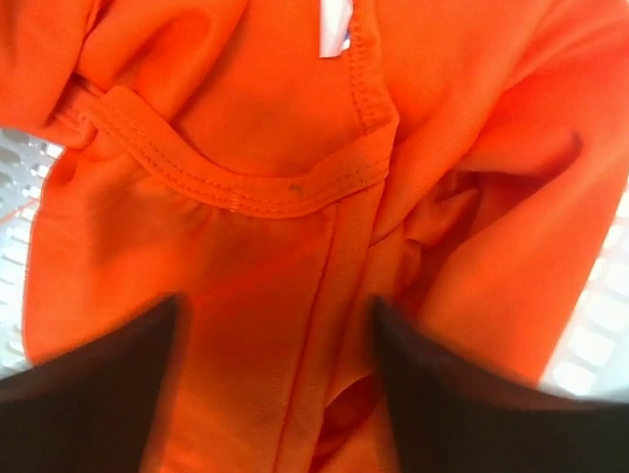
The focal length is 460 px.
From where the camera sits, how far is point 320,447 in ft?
0.509

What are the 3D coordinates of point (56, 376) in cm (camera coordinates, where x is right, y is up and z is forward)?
(-4.5, -2.5, 7.7)

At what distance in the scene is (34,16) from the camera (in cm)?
14.0

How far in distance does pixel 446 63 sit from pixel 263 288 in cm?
9.4

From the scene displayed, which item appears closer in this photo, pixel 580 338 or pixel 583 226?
pixel 583 226

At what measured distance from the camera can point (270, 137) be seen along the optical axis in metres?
0.162

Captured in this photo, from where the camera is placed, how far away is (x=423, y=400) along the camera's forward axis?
0.082 meters

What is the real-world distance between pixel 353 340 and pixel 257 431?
0.044m

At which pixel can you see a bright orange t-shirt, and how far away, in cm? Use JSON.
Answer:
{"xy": [268, 139], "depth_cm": 16.2}

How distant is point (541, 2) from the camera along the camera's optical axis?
14.5 centimetres

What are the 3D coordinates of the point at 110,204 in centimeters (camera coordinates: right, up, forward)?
(-6.8, 1.1, 15.0)

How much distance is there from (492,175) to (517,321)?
0.156ft

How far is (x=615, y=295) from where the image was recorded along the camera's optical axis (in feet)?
0.762

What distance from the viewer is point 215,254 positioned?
162 mm

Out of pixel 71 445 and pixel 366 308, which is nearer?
pixel 71 445

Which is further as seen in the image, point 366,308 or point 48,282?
point 48,282

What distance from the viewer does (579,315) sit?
231 millimetres

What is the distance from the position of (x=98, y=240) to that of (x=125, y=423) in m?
0.080
